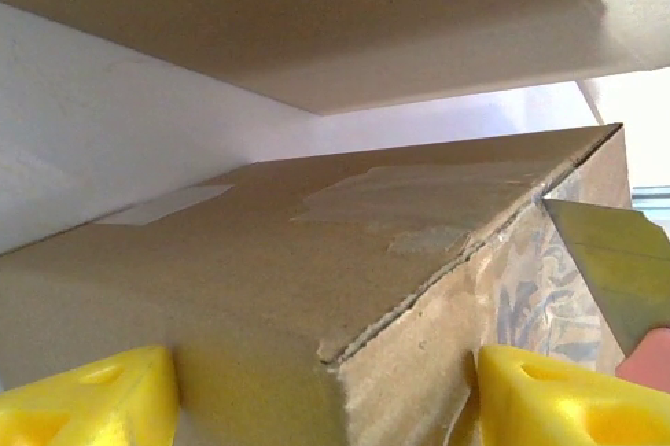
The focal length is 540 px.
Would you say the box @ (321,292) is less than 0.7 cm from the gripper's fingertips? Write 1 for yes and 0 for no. 0
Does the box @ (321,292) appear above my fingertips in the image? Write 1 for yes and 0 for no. 1
